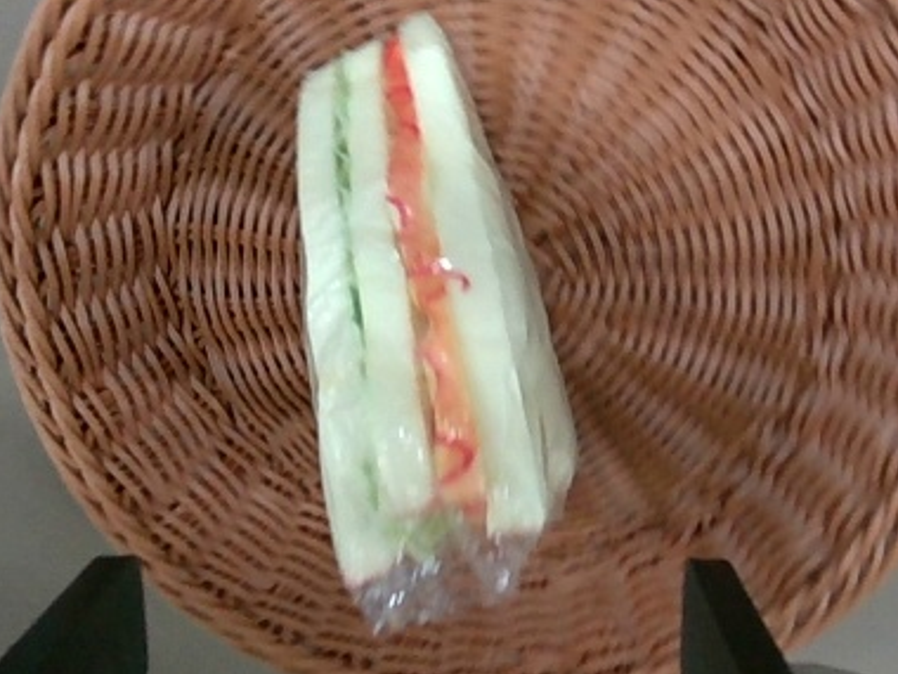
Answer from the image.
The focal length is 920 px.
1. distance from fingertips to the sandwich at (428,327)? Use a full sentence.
The distance from the fingertips to the sandwich at (428,327) is 67 millimetres.
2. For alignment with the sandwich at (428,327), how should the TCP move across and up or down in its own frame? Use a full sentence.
The alignment correction needed for the sandwich at (428,327) in the tool frame is 2 millimetres left and 32 millimetres up.
